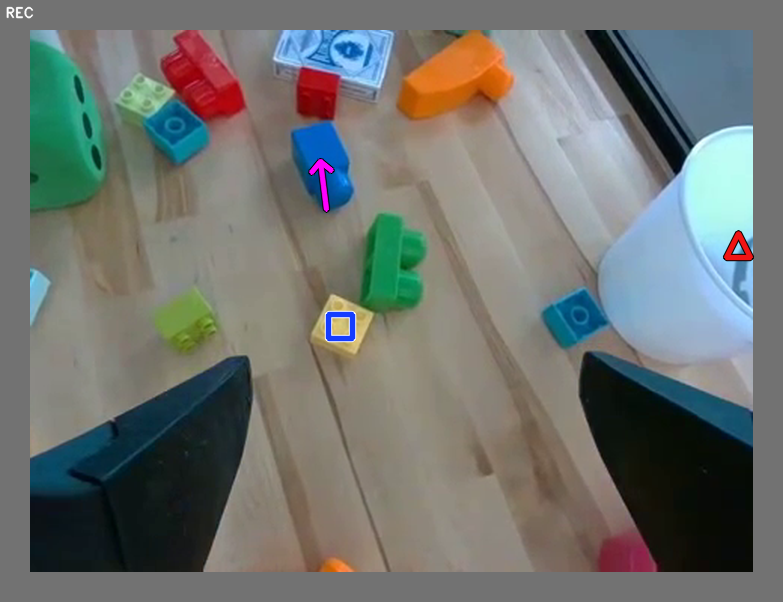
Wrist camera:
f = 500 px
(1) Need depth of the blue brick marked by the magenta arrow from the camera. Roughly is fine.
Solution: approx. 35 centimeters
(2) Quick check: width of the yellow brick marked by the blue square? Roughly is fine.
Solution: approx. 3 centimeters
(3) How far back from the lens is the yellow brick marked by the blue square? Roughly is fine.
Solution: approx. 32 centimeters
